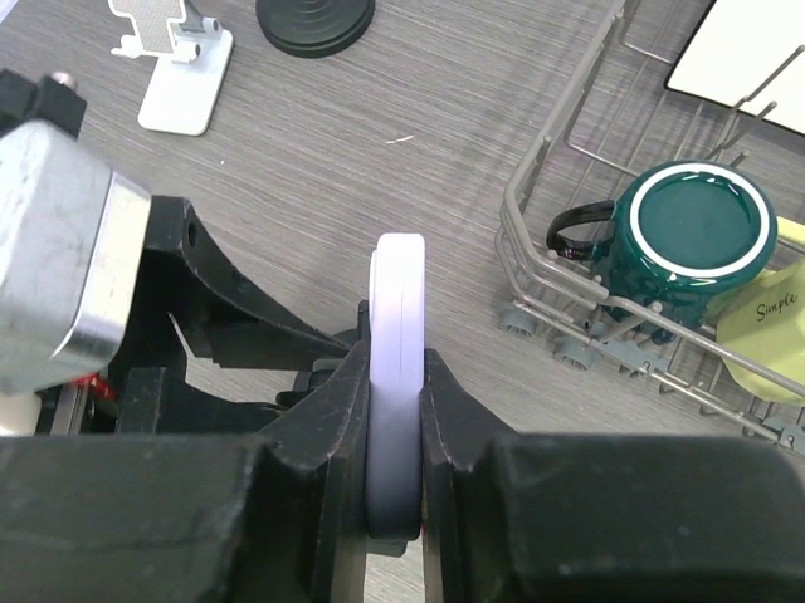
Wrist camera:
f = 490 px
From the camera's view, to sweep the glossy teal mug at (698, 226) away from the gripper, do you sweep to the right? yes
If something struck the glossy teal mug at (698, 226) on its left as seen in the photo, would the glossy teal mug at (698, 226) move toward the middle or the edge of the frame? the edge
If a tool sits on the right side of the pale yellow mug at (767, 327) in the camera's view and pushes it sideways, will the pale yellow mug at (767, 327) move away from the gripper? no
In a Cartesian frame with y pointing up over the image, would subtracting the y of the pale yellow mug at (767, 327) from the y of the glossy teal mug at (698, 226) give a negative or positive number? positive
From the camera's view, to which side is the gripper displaced from the pale yellow mug at (767, 327), right or left? left
